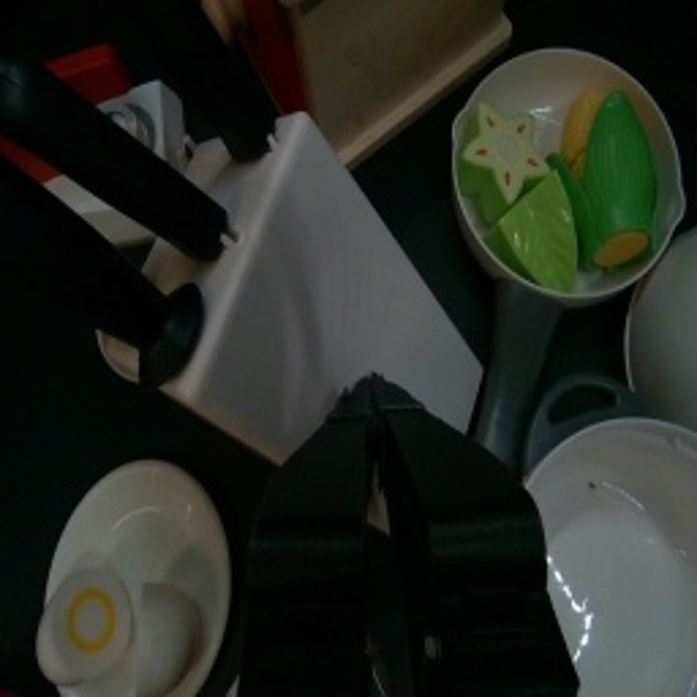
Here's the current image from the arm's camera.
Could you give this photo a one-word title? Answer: Kitchenware
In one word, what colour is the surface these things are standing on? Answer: Black
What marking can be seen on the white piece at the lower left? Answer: It has a yellow ring on its pale face.
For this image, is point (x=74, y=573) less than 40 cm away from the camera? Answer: yes
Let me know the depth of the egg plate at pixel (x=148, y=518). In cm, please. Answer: ~23.0 cm
